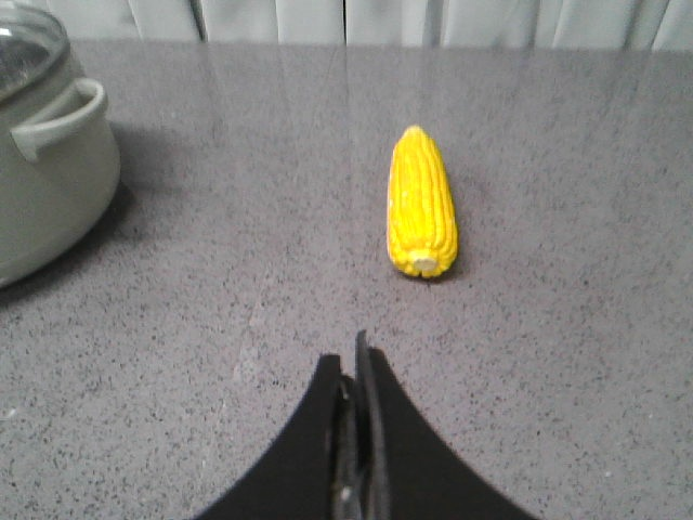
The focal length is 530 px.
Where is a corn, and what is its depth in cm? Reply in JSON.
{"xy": [422, 228], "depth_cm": 37.9}
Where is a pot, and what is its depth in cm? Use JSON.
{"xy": [59, 151], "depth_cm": 36.7}
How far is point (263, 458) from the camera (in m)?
0.08
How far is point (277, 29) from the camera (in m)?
0.72
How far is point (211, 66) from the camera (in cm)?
67.5
